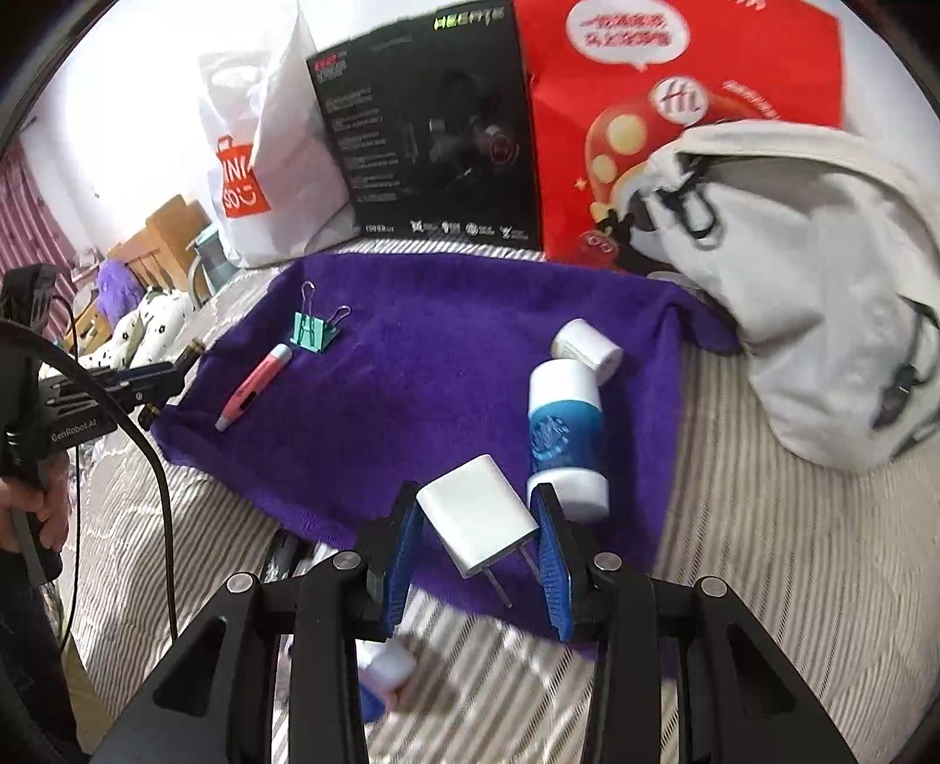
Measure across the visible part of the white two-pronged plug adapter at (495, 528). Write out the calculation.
Physical span ≈ 2.6 cm
Edge pixels: (450, 556), (527, 509)
Span in the image = √((527 − 450)² + (556 − 509)²) = 90 px
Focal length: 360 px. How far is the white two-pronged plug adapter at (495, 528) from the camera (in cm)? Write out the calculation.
Distance = focal length × physical span ÷ span in the image = 360 × 2.6 ÷ 90 = 10.4 cm
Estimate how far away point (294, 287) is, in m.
0.299
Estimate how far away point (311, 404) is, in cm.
23.5
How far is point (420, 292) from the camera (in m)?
0.276
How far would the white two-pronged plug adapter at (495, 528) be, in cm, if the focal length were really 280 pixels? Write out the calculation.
Distance = focal length × physical span ÷ span in the image = 280 × 2.6 ÷ 90 = 8.1 cm
